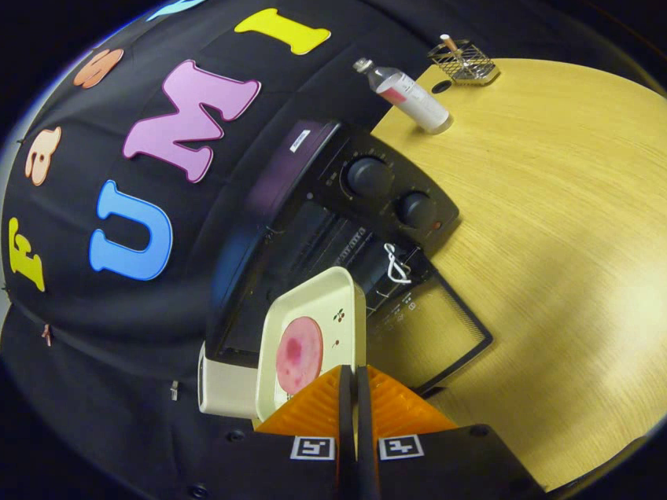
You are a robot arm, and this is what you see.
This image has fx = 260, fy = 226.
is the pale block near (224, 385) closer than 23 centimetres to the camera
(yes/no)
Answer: No.
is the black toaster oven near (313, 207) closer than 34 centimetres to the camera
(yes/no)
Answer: Yes.
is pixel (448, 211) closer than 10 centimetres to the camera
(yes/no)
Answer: No.
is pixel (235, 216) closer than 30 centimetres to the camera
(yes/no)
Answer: No.
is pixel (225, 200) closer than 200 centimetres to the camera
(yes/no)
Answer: Yes.
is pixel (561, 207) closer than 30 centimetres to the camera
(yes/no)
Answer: Yes.
